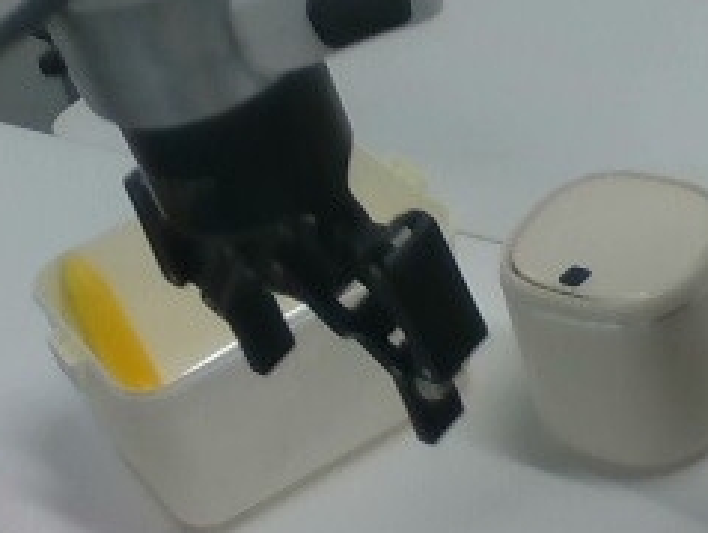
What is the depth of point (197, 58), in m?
0.566
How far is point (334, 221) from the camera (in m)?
0.626
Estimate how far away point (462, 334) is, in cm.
63.9
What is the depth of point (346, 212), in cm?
63.0
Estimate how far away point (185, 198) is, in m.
0.613
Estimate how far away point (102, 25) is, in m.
0.559
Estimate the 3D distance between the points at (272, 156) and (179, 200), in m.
0.038
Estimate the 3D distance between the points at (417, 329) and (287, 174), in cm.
7.1
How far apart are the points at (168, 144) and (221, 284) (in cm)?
10.5
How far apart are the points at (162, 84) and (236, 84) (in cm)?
2.4
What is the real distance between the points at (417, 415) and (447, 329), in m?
0.043
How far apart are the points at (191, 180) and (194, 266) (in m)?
0.120
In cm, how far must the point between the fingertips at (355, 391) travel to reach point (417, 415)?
5.2
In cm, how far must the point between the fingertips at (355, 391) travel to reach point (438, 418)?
5.6
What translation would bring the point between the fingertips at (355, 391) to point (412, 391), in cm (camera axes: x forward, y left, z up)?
-5.4, -2.1, 0.6
